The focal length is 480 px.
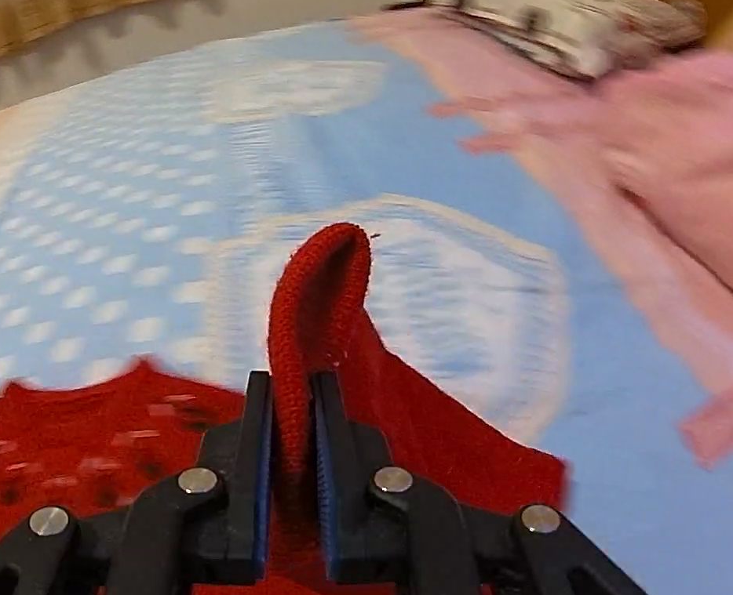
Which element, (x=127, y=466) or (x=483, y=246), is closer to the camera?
(x=127, y=466)

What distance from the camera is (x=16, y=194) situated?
0.615m

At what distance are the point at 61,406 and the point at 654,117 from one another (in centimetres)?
63.6

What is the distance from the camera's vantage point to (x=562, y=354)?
14.17 inches

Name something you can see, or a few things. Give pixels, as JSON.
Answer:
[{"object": "red sleeve", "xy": [321, 294]}]

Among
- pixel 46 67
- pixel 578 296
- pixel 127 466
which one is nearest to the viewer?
pixel 127 466

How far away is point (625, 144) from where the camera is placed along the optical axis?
0.463 meters

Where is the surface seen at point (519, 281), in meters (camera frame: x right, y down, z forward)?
(0.138, -0.013, 0.419)

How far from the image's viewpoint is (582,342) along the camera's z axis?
36.6cm

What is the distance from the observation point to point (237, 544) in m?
0.065

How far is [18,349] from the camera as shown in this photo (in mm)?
392

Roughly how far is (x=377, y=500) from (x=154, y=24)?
209.2 centimetres

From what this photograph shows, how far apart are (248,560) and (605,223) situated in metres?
0.494

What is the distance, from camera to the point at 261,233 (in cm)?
49.2

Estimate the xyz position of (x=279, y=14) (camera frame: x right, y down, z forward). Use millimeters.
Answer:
(-323, -1173, 1734)

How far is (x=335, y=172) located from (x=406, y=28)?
2.129 ft

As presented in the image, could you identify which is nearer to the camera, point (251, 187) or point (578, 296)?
point (578, 296)

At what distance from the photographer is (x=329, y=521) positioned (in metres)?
0.071
